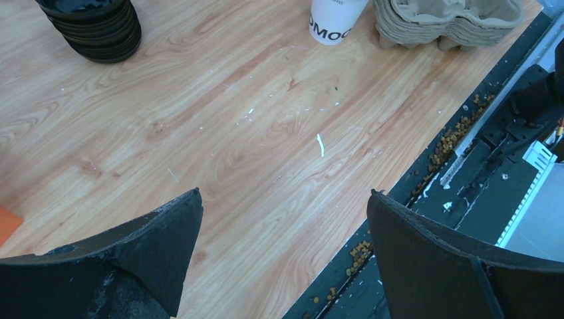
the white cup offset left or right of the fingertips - right by 7 centimetres
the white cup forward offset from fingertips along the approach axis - 32 centimetres
